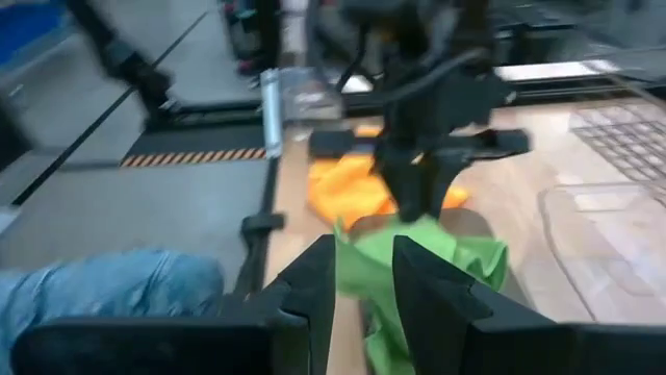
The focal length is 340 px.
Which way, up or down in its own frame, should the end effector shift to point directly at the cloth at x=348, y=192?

down

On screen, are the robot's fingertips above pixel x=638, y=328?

yes

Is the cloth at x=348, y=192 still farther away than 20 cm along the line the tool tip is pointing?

yes

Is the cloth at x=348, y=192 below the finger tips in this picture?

no

